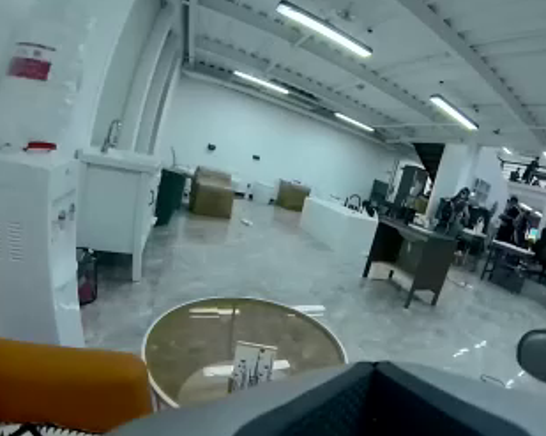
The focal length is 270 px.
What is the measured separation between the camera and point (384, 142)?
18.346 feet

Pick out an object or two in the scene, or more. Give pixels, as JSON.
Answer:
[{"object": "white cabinet", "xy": [34, 221]}]

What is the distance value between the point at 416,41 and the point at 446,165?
2.853 m

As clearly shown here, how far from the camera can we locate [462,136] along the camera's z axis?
3.911 metres

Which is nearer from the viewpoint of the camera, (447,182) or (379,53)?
(379,53)

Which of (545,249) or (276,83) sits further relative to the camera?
(276,83)

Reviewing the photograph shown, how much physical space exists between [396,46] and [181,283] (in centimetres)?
311.9

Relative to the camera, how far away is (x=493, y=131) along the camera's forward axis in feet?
10.495

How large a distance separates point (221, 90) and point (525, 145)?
5.465 metres

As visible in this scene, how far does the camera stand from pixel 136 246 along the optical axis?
5.563 ft

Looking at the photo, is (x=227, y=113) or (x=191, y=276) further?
(x=227, y=113)

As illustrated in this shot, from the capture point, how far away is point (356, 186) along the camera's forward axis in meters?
5.575

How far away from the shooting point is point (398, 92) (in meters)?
3.478

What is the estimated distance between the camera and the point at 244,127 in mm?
5273

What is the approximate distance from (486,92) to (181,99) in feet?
16.802

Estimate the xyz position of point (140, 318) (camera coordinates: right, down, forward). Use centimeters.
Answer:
(-71.3, 50.6, 137.3)

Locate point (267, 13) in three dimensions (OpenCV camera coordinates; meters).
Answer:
(-0.212, -2.425, 2.848)

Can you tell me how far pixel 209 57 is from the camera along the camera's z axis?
15.272 feet
